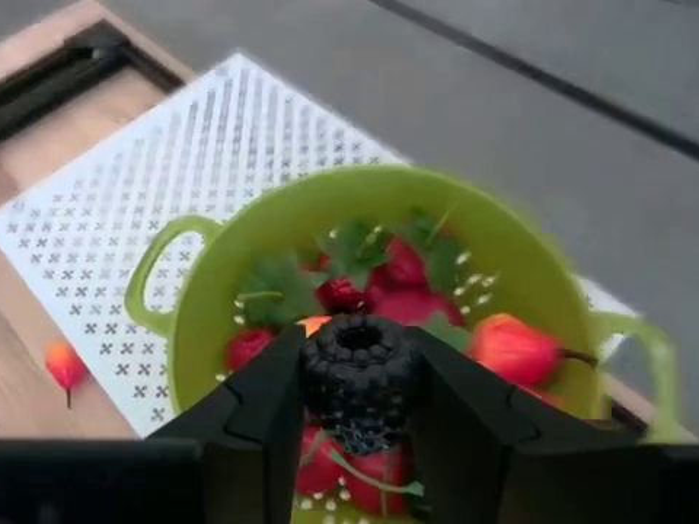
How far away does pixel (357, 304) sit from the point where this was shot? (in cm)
20.2 cm

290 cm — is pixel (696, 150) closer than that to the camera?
yep

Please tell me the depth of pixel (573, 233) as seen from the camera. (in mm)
1441 mm

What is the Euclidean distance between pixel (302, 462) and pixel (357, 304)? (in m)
0.066 m

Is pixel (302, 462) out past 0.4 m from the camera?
nope

